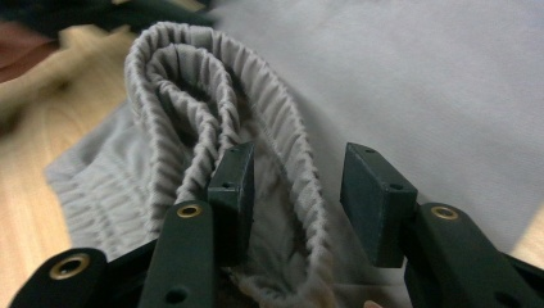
Question: What is the distance between the surface at column 380, row 18 and the surface at column 336, row 285, measured point to point? A rough figure will do. Answer in a sentence.
Answer: It's about 151 millimeters.

Question: Is the surface at column 86, row 35 further away from the camera than the surface at column 240, row 72? Reply YES or NO.
Answer: YES.

Question: Guess how far the surface at column 380, row 18 is from the lens. A rough figure will do. Tell me briefly.
Answer: Around 166 millimeters.

Question: If I drew a straight line from the surface at column 86, row 35 to the surface at column 286, row 122, how long would it be? A rough figure will do. Tell me briefly.
Answer: Somewhere around 217 millimeters.

